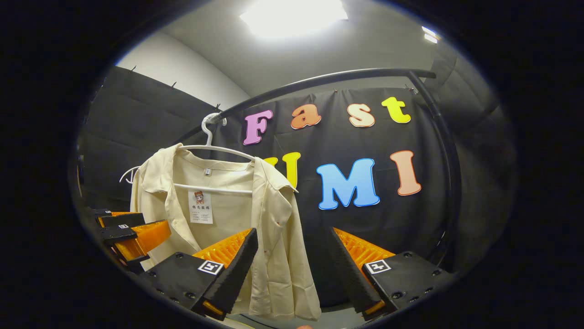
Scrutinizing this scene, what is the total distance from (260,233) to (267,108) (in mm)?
1186

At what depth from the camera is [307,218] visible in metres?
0.806

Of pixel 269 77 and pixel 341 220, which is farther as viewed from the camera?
pixel 269 77

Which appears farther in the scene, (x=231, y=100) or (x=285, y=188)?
(x=231, y=100)

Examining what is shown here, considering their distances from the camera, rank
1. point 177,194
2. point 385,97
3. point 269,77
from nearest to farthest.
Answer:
1. point 177,194
2. point 385,97
3. point 269,77

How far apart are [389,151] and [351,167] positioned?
10.54 inches

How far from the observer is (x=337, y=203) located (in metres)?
0.773

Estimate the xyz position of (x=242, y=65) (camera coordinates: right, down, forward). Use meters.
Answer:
(-0.820, -1.883, 1.696)

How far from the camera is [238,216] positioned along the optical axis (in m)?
0.280

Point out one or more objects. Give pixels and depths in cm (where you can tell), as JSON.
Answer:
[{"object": "cream shirt", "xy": [277, 244], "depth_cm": 27.1}, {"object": "black upright post", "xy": [449, 155]}, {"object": "black rail", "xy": [319, 82], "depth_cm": 19.5}, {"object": "empty white hanger", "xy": [127, 173]}]

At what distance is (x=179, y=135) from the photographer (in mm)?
910

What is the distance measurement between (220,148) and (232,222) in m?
0.179

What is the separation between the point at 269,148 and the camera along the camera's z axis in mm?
1036

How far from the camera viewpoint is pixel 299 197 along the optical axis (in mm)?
860

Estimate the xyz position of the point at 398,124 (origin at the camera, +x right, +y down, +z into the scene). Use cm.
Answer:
(70.8, -33.5, 75.6)

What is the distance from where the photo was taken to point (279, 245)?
10.68 inches

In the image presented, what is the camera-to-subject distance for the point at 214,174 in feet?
0.946

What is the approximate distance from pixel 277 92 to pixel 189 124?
1217 mm
